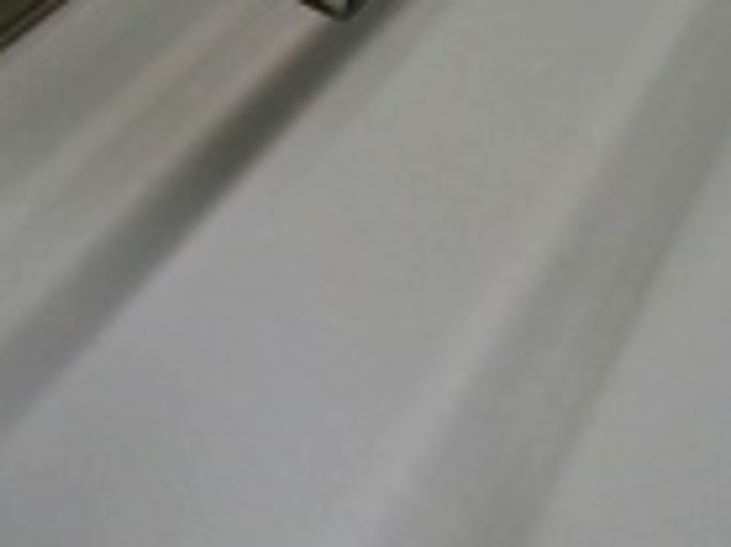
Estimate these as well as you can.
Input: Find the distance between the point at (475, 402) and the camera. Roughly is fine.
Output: 7in
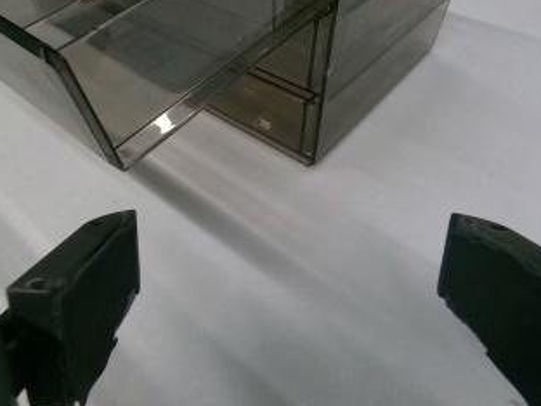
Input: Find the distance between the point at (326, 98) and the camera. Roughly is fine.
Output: 6in
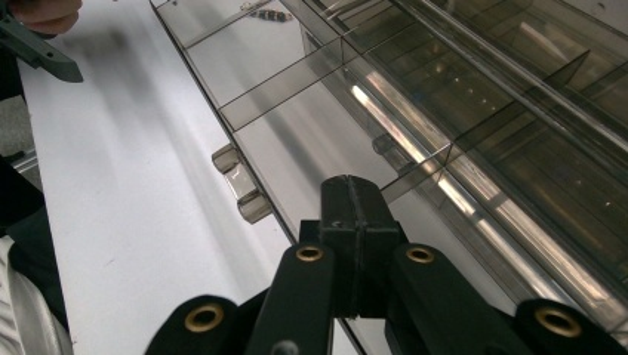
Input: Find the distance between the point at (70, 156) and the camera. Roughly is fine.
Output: 10in
